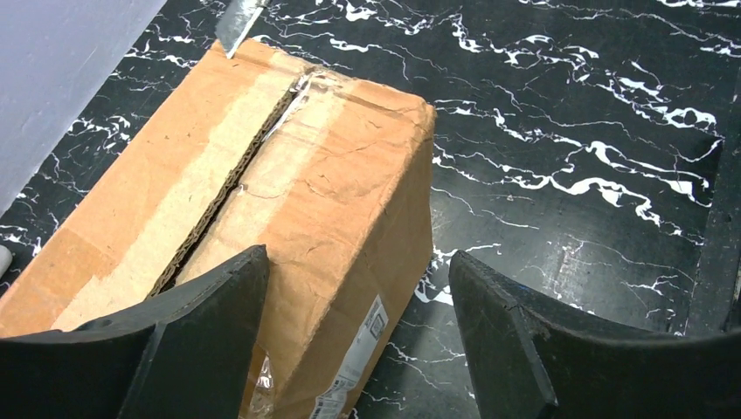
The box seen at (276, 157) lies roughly 0.054 meters from the fingertips.
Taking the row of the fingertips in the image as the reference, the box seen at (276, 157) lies above it.
